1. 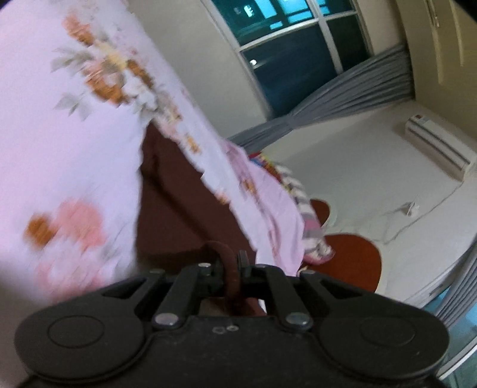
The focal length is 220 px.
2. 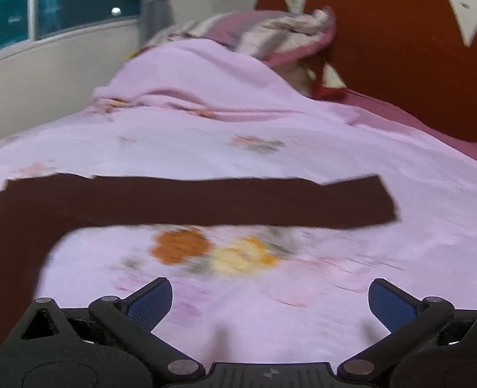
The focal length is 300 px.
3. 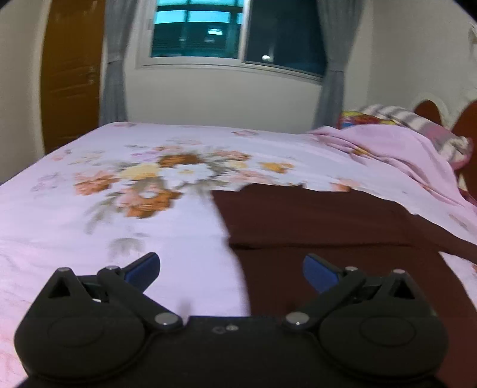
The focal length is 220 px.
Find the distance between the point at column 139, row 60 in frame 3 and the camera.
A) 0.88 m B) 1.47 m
B) 1.47 m

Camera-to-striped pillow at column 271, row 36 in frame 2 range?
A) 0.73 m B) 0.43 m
A) 0.73 m

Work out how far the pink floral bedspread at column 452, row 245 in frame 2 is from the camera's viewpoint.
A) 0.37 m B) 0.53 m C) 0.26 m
C) 0.26 m

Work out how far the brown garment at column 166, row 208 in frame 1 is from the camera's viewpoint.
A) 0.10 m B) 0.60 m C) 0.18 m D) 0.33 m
D) 0.33 m

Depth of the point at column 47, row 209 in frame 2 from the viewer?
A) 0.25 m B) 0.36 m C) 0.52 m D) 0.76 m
B) 0.36 m

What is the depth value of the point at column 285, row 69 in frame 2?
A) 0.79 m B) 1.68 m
A) 0.79 m

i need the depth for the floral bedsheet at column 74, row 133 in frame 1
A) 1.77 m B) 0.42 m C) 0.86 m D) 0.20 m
D) 0.20 m

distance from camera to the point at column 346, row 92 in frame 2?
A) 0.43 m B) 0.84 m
B) 0.84 m

